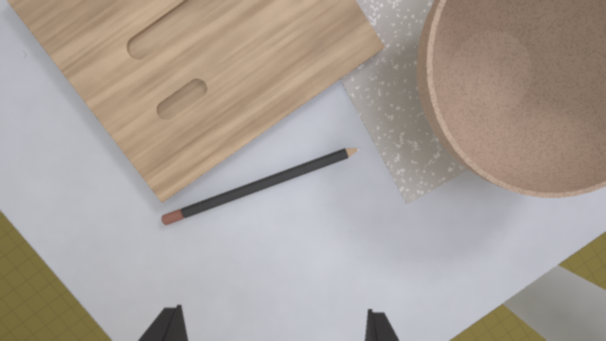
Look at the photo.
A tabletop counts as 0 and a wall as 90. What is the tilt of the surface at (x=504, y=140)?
Around 47°
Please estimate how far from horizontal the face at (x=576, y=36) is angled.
Around 48°
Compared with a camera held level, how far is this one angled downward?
Around 82°
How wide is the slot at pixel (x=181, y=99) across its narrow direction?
Around 1.2 cm
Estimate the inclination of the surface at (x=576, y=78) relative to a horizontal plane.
Around 47°
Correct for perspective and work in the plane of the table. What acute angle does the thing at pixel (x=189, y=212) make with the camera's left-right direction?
Around 20°
